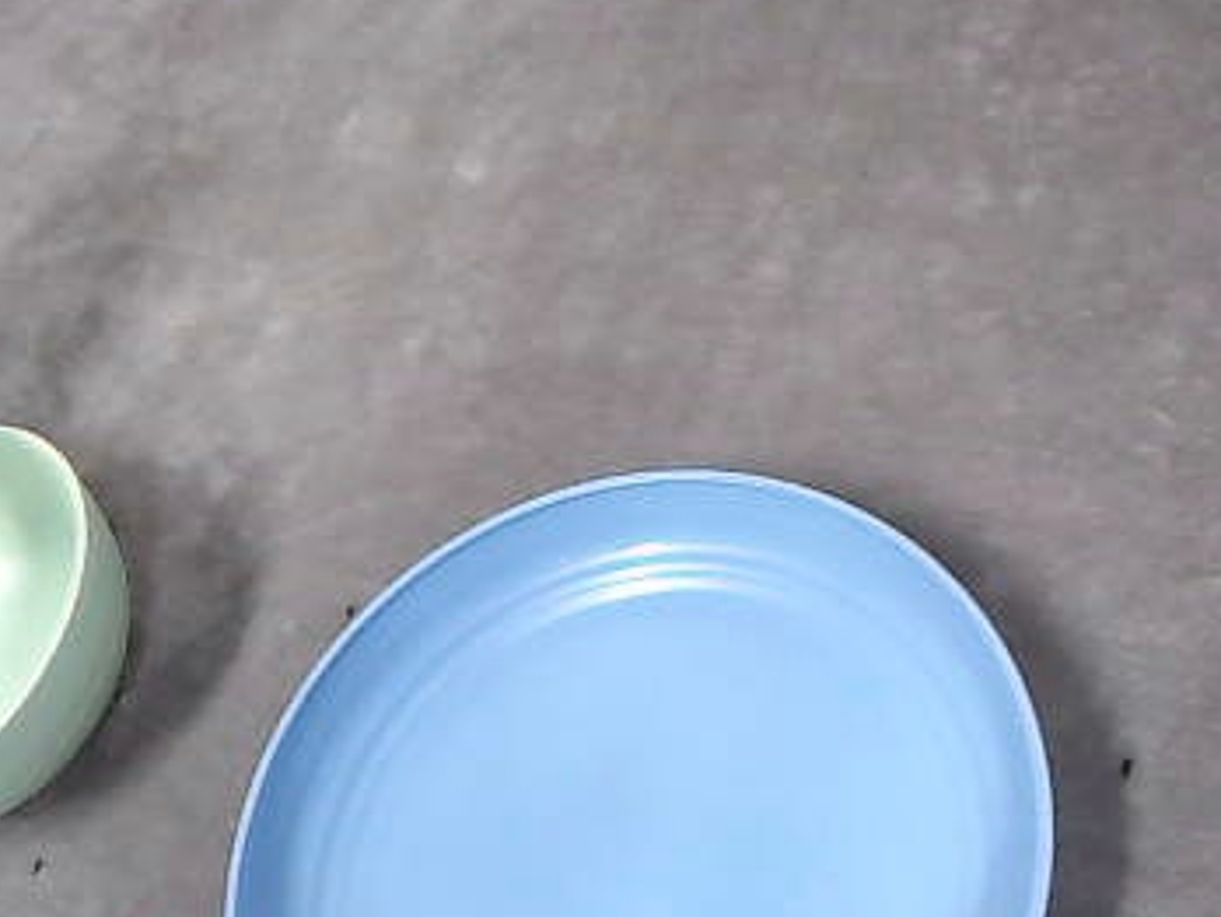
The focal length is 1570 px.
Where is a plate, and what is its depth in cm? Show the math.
Location: (645, 873)
Edge pixels: (229, 882), (1047, 882)
Size in the image = 1047 - 229 = 818 px
Physical size ≈ 19.0 cm
Distance from the camera = focal length × physical size / size in the image = 1570 × 19.0 / 818 = 36.5 cm
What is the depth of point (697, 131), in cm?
48.6
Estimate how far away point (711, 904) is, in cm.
36.5
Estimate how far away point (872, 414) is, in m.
0.41
